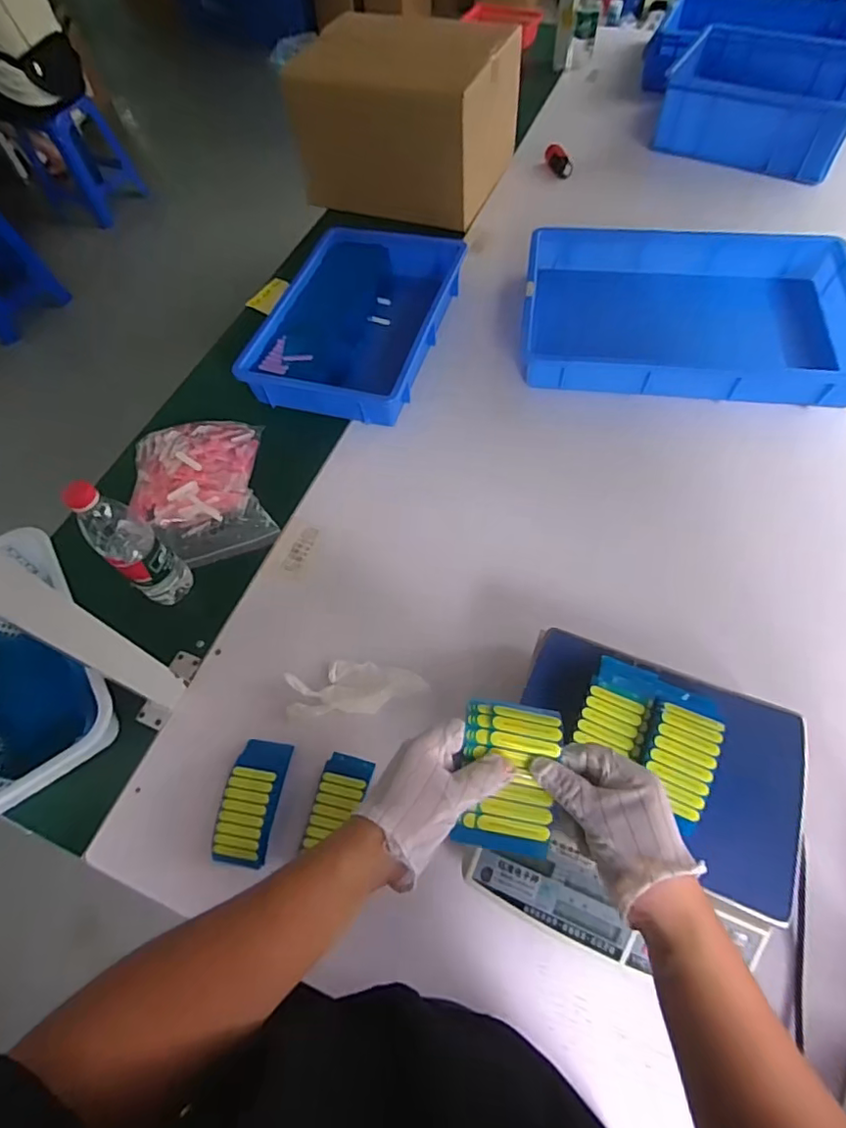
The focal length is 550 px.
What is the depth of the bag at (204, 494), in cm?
85.1
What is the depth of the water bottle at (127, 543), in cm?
70.0
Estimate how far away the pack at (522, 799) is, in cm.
40.2
